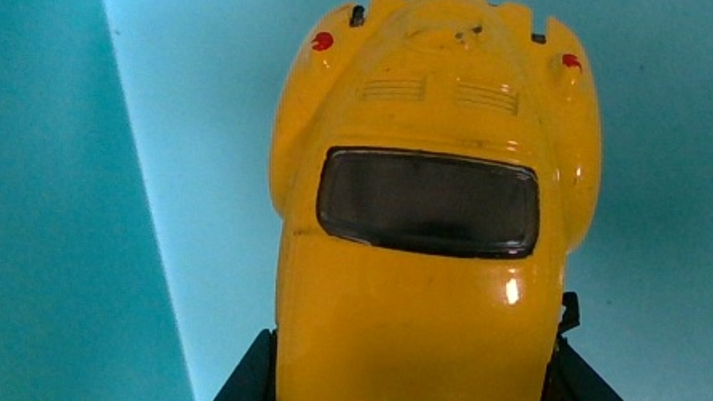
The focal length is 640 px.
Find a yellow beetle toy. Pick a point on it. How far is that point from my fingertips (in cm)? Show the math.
Where the fingertips would meet: at (391, 335), depth ≈ 10.2 cm
Yellow beetle toy: at (433, 289), depth ≈ 7.6 cm
Ahead = object depth - fingertip depth = 7.6 - 10.2 = -2.6 cm
Right of the fingertips ≈ 0.3 cm
Down from the fingertips ≈ -1.1 cm
Straight-line distance = √(ahead² + right² + down²) = √((-2.6)² + 0.3² + (-1.1)²) = 2.8 cm
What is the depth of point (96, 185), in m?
0.188
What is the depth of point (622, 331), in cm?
15.9
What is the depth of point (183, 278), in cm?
20.4
